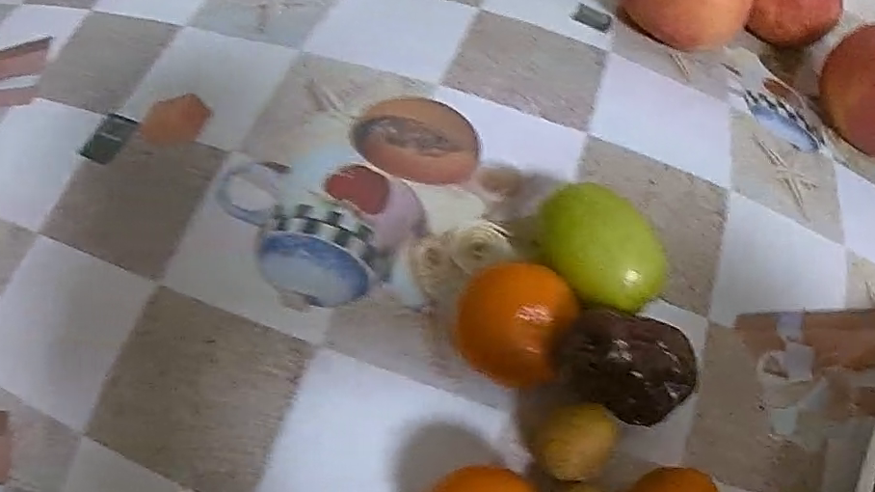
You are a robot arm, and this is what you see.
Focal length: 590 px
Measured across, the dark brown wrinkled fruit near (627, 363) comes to 29 mm.
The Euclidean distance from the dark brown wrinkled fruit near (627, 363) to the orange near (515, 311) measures 36 mm.
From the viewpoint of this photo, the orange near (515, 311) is 173 mm away.
